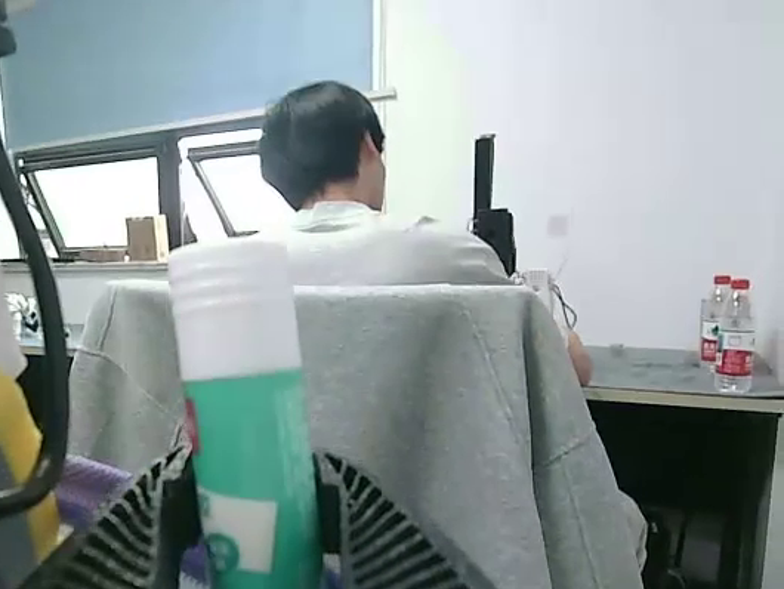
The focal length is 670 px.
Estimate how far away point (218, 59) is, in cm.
226.6
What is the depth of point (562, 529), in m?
0.550
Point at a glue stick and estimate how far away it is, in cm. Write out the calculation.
Position in the image: (253, 490)
Edge pixels: (194, 471), (311, 457)
Size in pixels = √((311 - 194)² + (471 - 457)²) = 118 px
Physical size ≈ 2.0 cm
Depth = focal length × physical size / size in pixels = 670 × 2.0 / 118 = 11.4 cm
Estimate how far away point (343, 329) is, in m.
0.580
